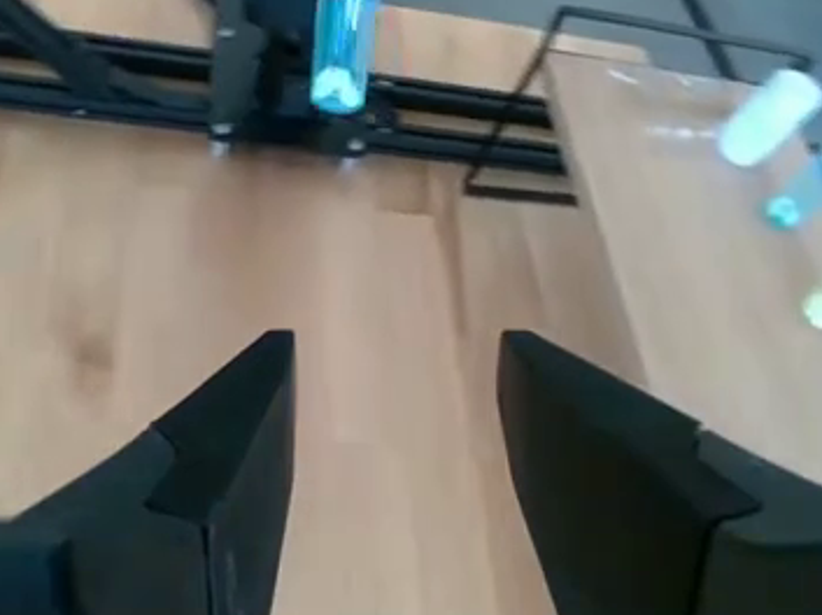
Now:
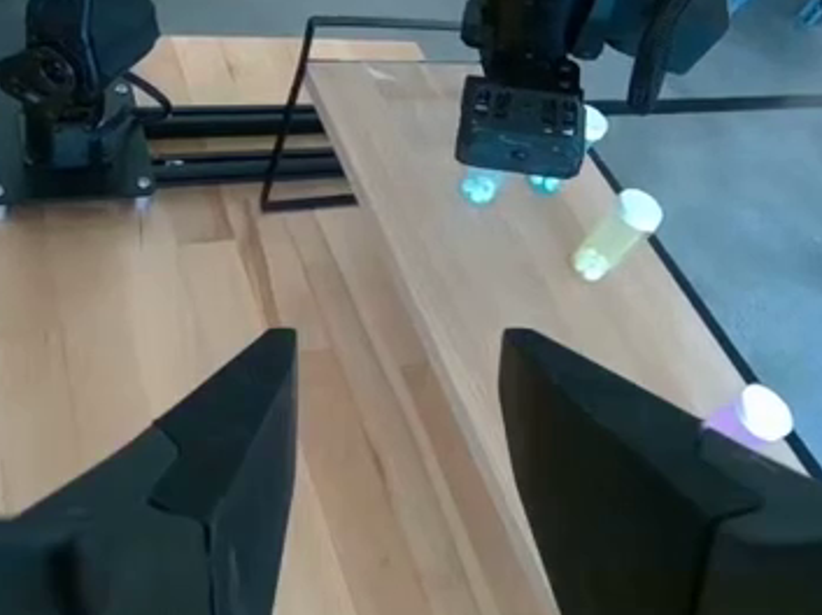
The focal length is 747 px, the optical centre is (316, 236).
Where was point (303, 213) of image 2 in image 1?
[505, 203]
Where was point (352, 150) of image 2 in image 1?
[581, 148]
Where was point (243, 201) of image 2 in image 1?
[447, 180]
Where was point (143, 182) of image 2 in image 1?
[354, 144]
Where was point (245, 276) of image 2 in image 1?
[438, 253]
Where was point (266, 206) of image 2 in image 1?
[469, 189]
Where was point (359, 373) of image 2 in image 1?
hidden
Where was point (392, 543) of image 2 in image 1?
hidden
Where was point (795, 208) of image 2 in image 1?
out of view
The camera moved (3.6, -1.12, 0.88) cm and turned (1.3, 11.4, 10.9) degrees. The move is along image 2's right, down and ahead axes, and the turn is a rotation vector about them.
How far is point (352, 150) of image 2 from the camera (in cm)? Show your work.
Match in image 1: (581, 148)
Lens distortion: small
Corrected for the turn = (581, 148) rotated by (-1.3, -11.4, -10.9) degrees = (405, 136)
Parallax in x = 405 - 352 = 53 px
Pixels from centre = 405 - 316 = 89 px
Depth = (focal length * move right - pixels from centre * move ahead) / parallax = (747 * 3.6 - 89 * 0.88) / 53 = (2689.2 - 78.32) / 53 = 2610.88 / 53 = 49.3 cm
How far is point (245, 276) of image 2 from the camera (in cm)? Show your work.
Match in image 1: (438, 253)
Lens distortion: small
Corrected for the turn = (438, 253) rotated by (-1.3, -11.4, -10.9) degrees = (292, 261)
Parallax in x = 292 - 245 = 47 px
Pixels from centre = 292 - 316 = -24 px
Depth = (focal length * move right - pixels from centre * move ahead) / parallax = (747 * 3.6 - (-24) * 0.88) / 47 = (2689.2 - (-21.12)) / 47 = 2710.32 / 47 = 57.7 cm
